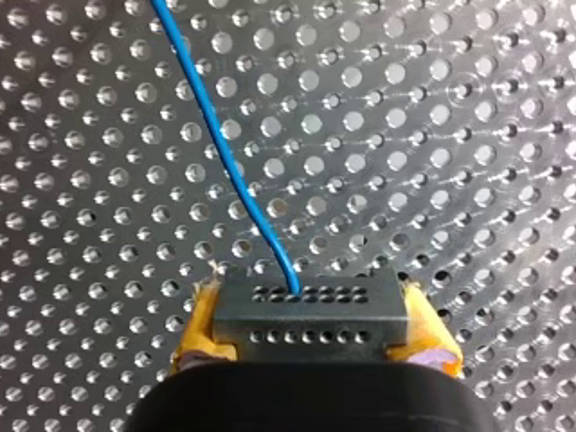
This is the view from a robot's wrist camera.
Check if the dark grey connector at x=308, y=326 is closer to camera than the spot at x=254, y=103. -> Yes
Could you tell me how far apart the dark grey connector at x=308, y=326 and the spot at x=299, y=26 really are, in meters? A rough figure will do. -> Around 0.17 m
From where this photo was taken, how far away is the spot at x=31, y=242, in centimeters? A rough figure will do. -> Around 29 cm
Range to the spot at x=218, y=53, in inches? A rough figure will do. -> Around 10 in
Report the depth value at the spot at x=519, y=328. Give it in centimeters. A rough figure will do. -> Around 27 cm
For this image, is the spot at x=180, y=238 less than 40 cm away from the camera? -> Yes
